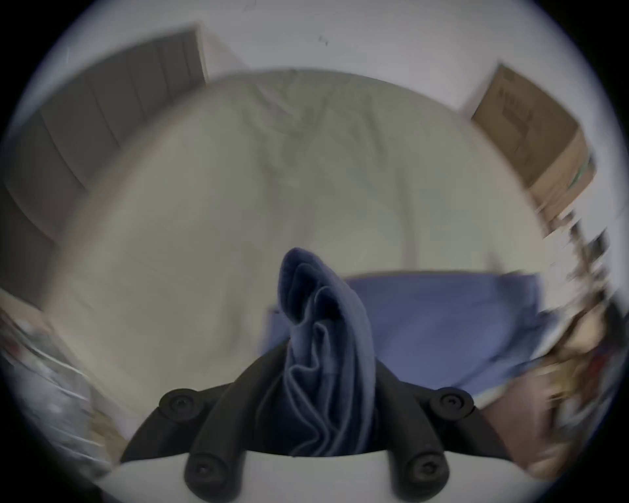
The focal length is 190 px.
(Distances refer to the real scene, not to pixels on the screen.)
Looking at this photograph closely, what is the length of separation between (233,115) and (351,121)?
262 mm

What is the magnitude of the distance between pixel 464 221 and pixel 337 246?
0.24 m

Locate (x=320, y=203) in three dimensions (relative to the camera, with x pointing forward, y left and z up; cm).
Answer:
(22.0, -0.6, 5.9)

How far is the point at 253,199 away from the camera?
21.3cm

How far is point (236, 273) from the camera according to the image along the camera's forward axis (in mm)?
174

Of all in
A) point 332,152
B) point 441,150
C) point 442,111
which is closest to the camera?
point 332,152

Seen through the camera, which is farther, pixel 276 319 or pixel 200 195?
pixel 200 195

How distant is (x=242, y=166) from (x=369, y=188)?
0.599 feet

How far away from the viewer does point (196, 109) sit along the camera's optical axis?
0.35 meters

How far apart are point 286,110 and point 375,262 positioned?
0.38m

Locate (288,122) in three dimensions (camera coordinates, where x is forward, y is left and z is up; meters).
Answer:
(0.304, 0.051, 0.253)

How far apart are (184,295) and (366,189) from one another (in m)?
0.26

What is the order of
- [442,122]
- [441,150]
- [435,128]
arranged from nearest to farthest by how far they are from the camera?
[441,150] < [435,128] < [442,122]

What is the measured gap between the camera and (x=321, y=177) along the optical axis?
0.24 m

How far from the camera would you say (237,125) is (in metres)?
0.29

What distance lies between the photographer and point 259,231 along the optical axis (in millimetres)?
196

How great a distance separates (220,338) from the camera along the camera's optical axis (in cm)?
14.7

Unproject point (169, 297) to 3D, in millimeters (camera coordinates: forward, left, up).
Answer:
(152, 150, -47)

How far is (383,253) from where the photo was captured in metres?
0.20

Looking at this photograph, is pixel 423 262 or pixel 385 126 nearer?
pixel 423 262

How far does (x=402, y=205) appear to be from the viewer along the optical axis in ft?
0.78

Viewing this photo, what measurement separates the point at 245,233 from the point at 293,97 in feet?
1.41

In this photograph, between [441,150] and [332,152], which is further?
[441,150]
